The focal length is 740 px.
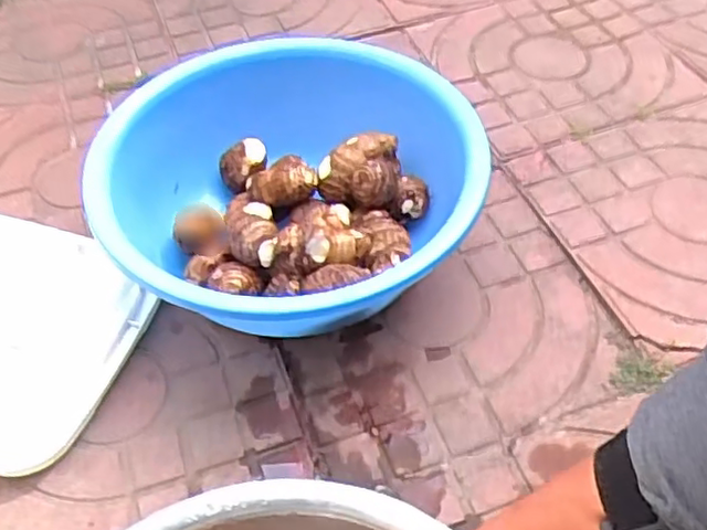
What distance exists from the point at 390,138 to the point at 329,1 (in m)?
0.431

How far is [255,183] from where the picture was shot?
0.734m

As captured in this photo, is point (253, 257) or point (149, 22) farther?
point (149, 22)

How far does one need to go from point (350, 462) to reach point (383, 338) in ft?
0.399

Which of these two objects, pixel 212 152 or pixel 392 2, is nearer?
pixel 212 152

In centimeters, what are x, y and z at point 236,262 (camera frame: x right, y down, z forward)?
(-10.5, -0.2, 66.7)

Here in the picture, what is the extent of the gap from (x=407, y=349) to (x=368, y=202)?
14.6 cm

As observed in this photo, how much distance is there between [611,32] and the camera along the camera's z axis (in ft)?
3.235

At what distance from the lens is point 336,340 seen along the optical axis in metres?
0.679

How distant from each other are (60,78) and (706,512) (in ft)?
2.957

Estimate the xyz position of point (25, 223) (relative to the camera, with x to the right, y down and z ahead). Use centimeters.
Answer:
(-33.6, -4.2, 75.9)

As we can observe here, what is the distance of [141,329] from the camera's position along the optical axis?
0.680 m

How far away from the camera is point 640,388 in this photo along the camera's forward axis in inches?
24.99

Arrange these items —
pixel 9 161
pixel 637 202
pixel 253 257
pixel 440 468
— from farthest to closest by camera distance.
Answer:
1. pixel 9 161
2. pixel 637 202
3. pixel 253 257
4. pixel 440 468

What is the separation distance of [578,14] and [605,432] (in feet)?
2.096

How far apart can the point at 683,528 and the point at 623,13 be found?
0.861 m

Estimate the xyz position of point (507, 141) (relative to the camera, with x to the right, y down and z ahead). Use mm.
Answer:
(176, -141, 845)

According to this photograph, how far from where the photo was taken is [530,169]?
81.7cm

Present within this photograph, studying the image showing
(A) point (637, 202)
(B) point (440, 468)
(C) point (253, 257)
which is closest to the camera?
(B) point (440, 468)

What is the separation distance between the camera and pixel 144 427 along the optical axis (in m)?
0.627

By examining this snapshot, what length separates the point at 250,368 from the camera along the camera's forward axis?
660mm

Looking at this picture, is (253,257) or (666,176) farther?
(666,176)

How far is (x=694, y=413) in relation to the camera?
31.3 cm
